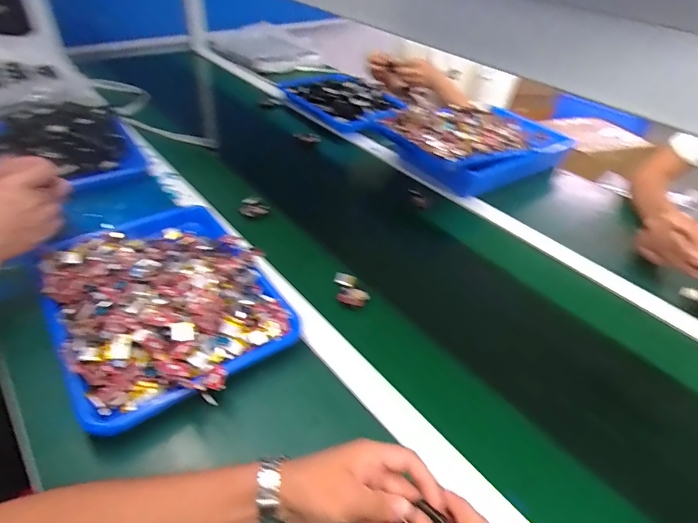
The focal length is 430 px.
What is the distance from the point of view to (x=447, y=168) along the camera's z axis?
2.451ft

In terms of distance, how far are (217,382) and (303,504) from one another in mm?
159

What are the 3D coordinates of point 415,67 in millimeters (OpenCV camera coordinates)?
(162, -477, 1046)

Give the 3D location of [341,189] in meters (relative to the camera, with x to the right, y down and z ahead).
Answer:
(-0.018, -0.166, 0.980)

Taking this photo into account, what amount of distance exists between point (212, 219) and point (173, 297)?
0.730 feet

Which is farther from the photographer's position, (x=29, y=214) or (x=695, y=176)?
(x=695, y=176)

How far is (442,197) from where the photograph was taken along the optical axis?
0.808 meters

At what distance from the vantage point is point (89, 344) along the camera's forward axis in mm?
472

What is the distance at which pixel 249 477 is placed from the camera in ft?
1.171

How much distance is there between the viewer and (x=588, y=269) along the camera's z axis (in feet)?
2.390

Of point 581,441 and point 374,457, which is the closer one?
point 374,457

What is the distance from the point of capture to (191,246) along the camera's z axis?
618 millimetres

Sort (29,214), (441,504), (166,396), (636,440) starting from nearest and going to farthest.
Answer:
1. (441,504)
2. (166,396)
3. (29,214)
4. (636,440)

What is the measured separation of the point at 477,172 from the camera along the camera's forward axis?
2.500 feet

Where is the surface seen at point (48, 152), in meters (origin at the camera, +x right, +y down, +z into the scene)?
(-0.537, -0.195, 0.762)

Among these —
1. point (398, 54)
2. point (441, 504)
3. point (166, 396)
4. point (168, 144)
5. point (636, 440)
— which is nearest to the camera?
point (441, 504)

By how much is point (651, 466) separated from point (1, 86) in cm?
142.7

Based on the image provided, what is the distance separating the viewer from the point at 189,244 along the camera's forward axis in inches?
24.51

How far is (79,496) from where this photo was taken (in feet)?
1.103

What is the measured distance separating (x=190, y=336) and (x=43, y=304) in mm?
200

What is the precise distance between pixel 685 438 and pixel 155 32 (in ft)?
7.491

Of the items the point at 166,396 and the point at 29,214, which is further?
the point at 29,214

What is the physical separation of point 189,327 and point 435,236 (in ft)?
2.344
